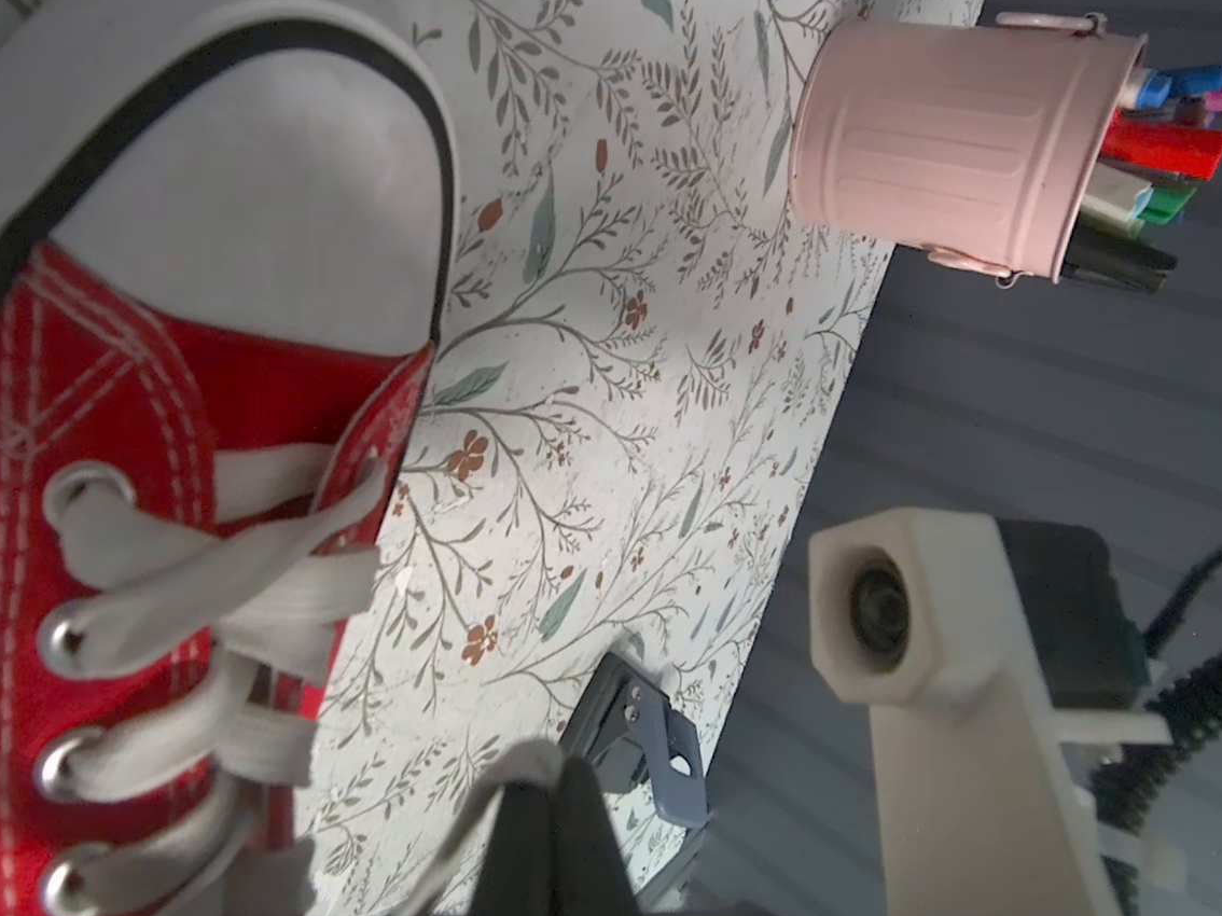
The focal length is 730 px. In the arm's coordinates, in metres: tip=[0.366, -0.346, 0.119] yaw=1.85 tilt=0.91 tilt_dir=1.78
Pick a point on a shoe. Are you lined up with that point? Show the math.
Shoe: at (133, 363)
Spot straight below the gripper: (336, 630)
Gap right in the picture ≈ -0.014 m
Gap up in the picture ≈ 0.049 m
Picture right, in the arm's axes = (cos(yaw), sin(yaw)) = (cos(1.85), sin(1.85)) = (-0.276, 0.961)
Picture up, in the arm's axes = (-sin(yaw), cos(yaw)) = (-0.961, -0.276)
Move = gap right · picture right + gap up · picture up = -0.014 · (-0.276, 0.961) + 0.049 · (-0.961, -0.276) = (-0.043, -0.027) m
Target = tip + move = (0.366, -0.346) + (-0.043, -0.027) = (0.323, -0.373) m
Distance to move = √((-0.043)² + (-0.027)²) = 0.051 m
Lined up (within 0.02 m)? 0.051 ≥ 0.02, so no
